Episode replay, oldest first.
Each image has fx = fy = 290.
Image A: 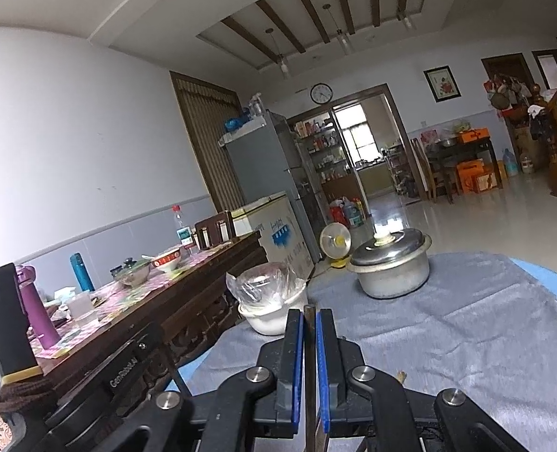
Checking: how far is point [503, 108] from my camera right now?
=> 345 centimeters.
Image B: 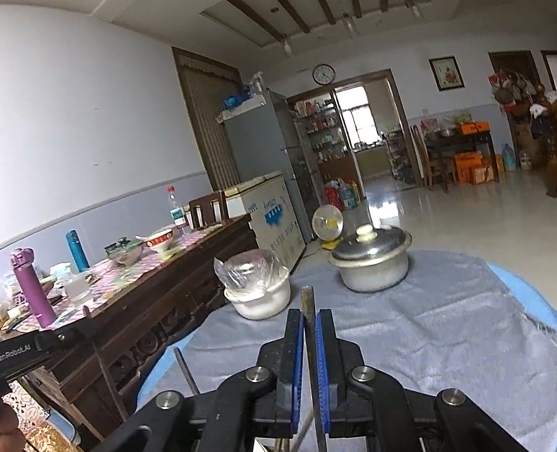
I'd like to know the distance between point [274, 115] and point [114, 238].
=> 213 centimeters.
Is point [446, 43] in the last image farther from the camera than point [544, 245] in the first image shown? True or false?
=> True.
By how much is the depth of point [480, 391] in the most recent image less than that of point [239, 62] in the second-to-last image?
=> 313 centimeters.
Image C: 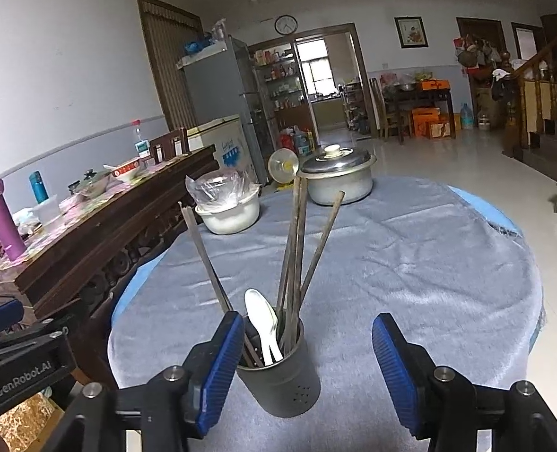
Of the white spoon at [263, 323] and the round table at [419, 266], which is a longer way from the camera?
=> The round table.
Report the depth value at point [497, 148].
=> 275 centimeters.
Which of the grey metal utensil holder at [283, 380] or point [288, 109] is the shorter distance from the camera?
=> The grey metal utensil holder at [283, 380].
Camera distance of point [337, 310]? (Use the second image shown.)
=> 65 centimeters.
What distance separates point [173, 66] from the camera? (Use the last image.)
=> 277 centimeters.
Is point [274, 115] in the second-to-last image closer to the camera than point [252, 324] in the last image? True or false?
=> False.
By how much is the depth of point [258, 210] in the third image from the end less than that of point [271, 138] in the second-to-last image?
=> 93 centimeters.
